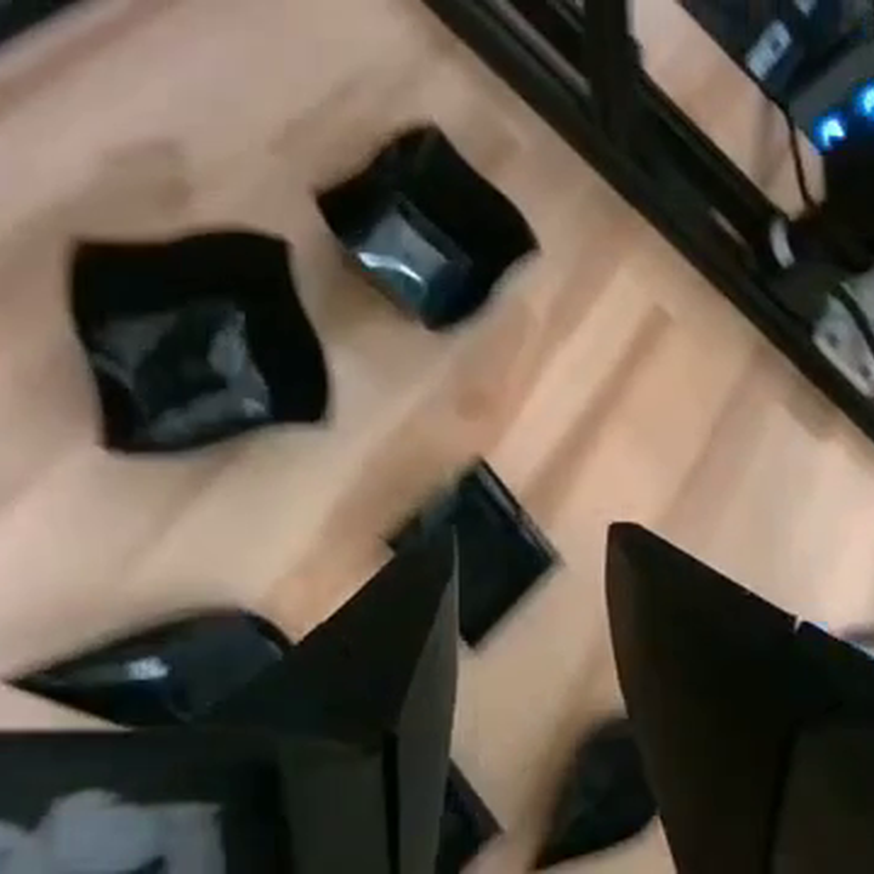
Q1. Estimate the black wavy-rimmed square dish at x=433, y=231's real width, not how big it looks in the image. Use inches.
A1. 3.1

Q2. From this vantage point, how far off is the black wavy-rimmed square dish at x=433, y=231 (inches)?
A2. 14.5

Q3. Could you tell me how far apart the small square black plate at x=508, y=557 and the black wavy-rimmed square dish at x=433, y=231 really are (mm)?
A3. 153

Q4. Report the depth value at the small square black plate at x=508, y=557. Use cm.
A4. 35.0

